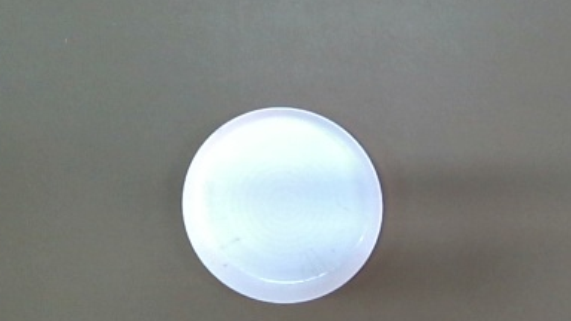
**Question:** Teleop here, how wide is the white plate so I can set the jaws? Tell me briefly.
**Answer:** The real width of the white plate is roughly 186 mm.

